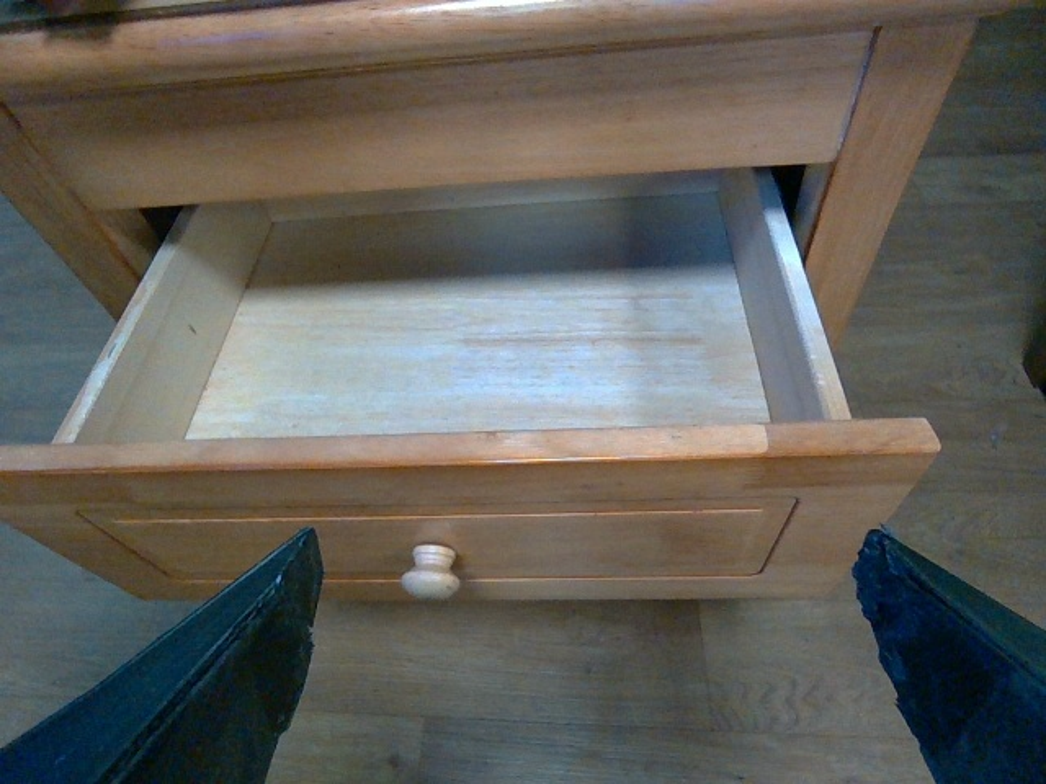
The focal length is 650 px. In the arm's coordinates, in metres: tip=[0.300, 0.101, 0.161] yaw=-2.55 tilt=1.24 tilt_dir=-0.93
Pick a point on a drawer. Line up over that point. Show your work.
Drawer: at (492, 351)
Going straight down, the gripper lands: below the image
Error right in the image ~ -0.052 m
Error up in the image ~ 0.226 m
Image right, in the arm's axes = (cos(yaw), sin(yaw)) = (cos(-2.55), sin(-2.55)) = (-0.830, -0.558)
Image up, in the arm's axes = (-sin(yaw), cos(yaw)) = (0.558, -0.830)
Move = error right * image right + error up * image up = -0.052 * (-0.830, -0.558) + 0.226 * (0.558, -0.830) = (0.169, -0.159) m
Goal = tip + move = (0.300, 0.101) + (0.169, -0.159) = (0.469, -0.058) m
Length of the move = sqrt(0.169**2 + (-0.159)**2) = 0.232 m
Lined up before moving (within 0.02 m)? 0.232 >= 0.02, so no
